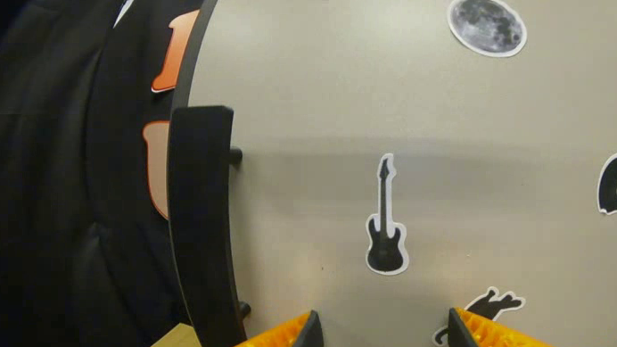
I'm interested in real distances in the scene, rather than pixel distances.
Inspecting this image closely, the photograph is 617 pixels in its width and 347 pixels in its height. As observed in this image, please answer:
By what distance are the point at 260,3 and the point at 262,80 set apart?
0.076m

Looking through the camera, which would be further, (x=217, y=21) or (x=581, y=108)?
(x=217, y=21)

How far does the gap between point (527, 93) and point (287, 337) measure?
0.688 feet

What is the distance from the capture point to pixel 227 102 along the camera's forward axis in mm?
172

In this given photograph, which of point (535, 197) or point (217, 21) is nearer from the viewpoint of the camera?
point (535, 197)

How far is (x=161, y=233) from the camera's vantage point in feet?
2.437

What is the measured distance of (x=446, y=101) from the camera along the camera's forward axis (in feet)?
0.461

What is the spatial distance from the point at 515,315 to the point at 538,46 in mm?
207

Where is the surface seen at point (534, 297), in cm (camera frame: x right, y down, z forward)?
(13.8, 9.1, 12.2)

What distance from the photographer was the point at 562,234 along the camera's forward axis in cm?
12.0

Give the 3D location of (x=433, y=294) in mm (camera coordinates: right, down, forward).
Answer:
(69, 80, 139)

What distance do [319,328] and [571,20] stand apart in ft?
1.026

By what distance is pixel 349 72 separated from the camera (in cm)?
15.4

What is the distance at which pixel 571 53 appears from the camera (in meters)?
0.119

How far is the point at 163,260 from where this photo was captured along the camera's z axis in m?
0.743

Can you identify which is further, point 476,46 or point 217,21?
point 217,21

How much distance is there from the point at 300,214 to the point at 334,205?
20 millimetres

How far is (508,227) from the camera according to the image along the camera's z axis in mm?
130

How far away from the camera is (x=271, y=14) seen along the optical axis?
0.556 ft

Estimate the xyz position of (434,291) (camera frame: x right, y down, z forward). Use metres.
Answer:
(0.069, 0.078, 0.139)

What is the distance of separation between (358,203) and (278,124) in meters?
0.068
